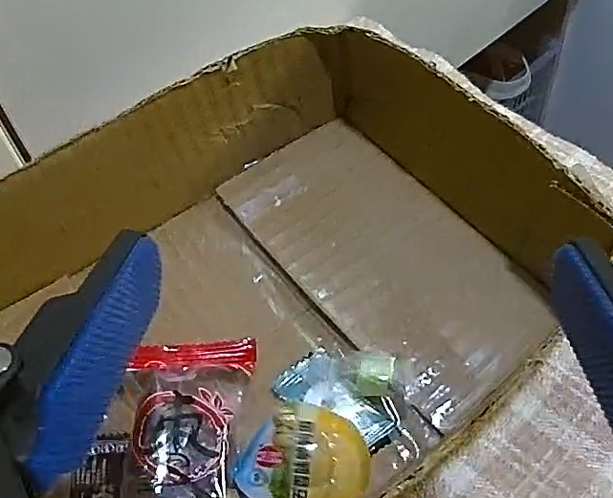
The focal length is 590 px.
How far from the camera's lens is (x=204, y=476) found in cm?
18.2

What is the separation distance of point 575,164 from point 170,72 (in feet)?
0.701

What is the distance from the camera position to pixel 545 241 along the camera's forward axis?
0.218 meters

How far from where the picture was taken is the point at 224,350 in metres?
0.221

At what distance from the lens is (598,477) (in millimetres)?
193

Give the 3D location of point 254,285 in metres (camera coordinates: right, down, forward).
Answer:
(-0.022, 0.016, 0.250)

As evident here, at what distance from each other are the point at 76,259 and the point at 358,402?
13.7 cm

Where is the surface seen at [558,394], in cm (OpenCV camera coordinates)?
(9.5, 6.2, 21.3)

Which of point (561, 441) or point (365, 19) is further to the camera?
point (365, 19)

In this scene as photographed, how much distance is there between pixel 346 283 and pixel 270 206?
0.051 meters

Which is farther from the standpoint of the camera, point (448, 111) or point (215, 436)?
point (448, 111)

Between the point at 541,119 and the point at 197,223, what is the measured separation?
69.1 centimetres

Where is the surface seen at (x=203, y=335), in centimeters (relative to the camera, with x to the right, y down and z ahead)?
(-4.2, 3.7, 24.0)

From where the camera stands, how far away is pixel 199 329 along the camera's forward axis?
0.793 feet

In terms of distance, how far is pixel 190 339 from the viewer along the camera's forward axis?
9.42 inches

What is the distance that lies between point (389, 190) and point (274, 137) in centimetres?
6.1

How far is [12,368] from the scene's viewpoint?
7.9 cm

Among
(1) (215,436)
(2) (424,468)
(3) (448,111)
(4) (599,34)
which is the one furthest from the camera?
(4) (599,34)

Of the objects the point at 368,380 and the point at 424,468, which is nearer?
the point at 424,468

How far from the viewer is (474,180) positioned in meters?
0.237

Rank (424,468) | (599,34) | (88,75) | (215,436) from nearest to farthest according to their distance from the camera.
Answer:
1. (424,468)
2. (215,436)
3. (88,75)
4. (599,34)

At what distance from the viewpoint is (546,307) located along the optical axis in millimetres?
229

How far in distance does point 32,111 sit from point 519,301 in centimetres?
23.4
